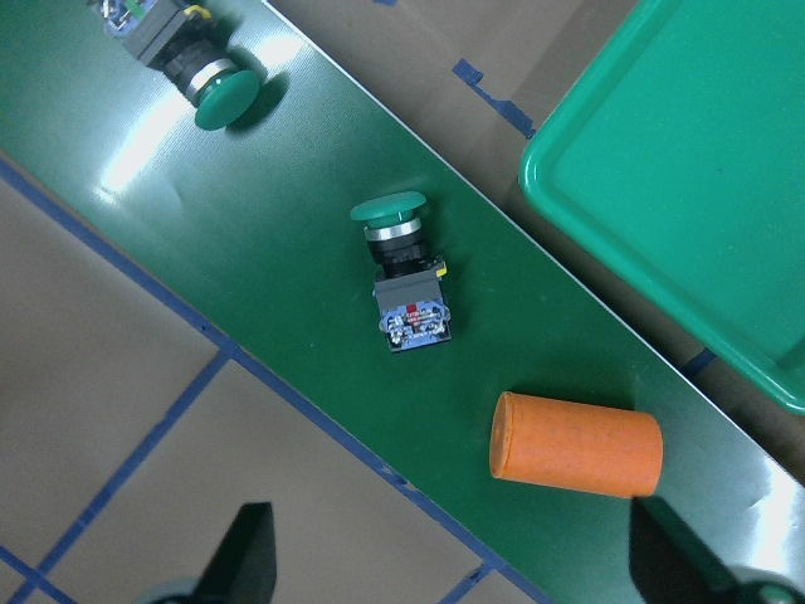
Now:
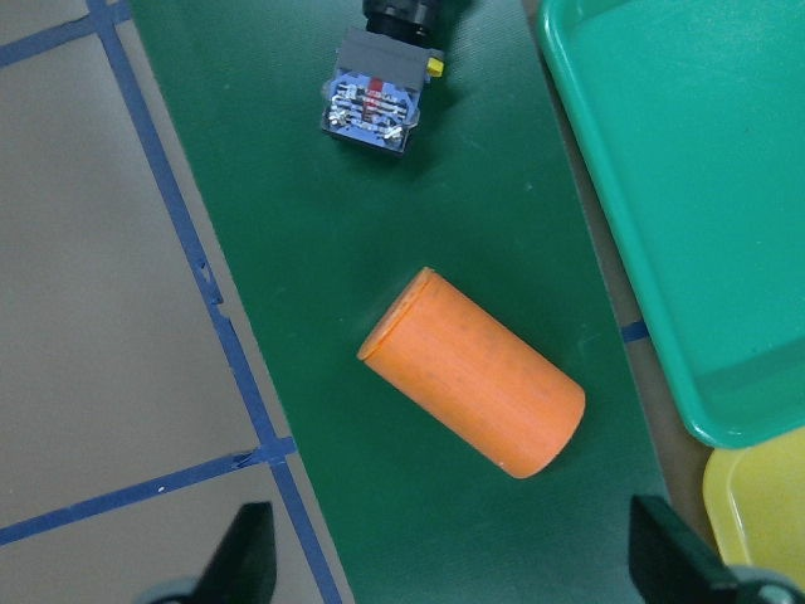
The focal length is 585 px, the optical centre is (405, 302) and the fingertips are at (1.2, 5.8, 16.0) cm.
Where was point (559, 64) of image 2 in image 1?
[544, 208]
